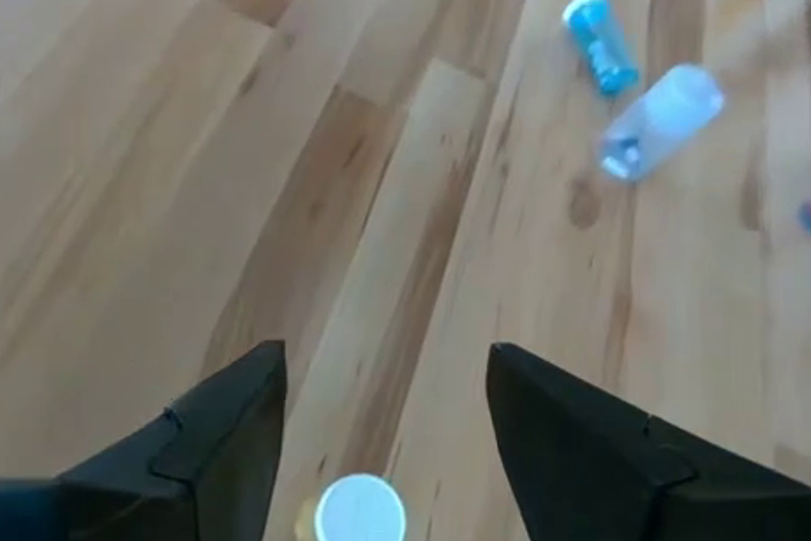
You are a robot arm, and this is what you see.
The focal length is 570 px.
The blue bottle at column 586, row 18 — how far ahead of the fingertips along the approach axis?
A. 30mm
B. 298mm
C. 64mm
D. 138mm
B
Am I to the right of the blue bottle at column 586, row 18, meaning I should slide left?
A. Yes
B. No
B
